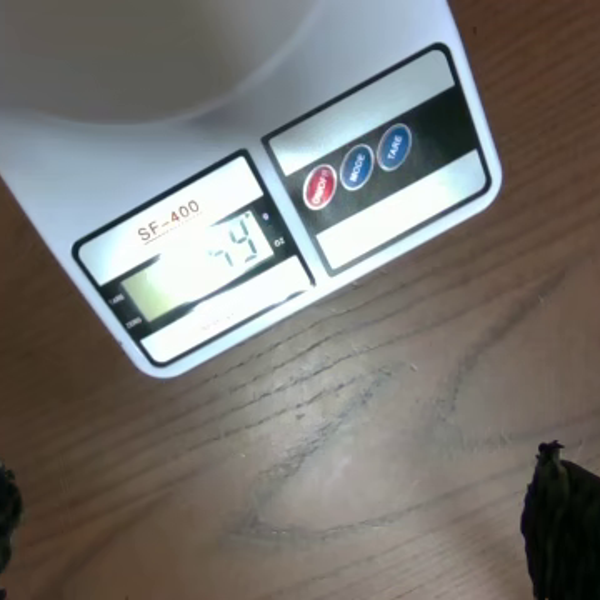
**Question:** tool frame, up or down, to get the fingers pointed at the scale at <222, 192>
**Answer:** Up

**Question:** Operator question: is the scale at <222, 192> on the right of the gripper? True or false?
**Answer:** False

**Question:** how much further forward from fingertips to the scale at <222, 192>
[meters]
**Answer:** 0.107 m

